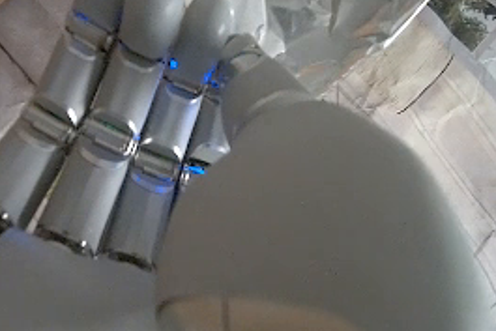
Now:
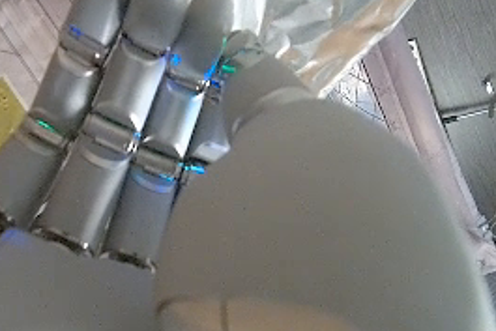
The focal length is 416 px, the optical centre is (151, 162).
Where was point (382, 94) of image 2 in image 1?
out of view
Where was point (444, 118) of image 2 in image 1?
out of view
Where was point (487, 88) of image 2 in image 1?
out of view
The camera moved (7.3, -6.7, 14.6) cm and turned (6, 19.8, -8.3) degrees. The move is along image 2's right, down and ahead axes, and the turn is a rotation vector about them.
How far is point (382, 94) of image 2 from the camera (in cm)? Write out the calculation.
Match in image 1: out of view, so can't triangulate
Estimated depth ≈ 74.6 cm
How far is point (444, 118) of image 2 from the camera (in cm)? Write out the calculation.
Match in image 1: out of view, so can't triangulate
Estimated depth ≈ 167.4 cm
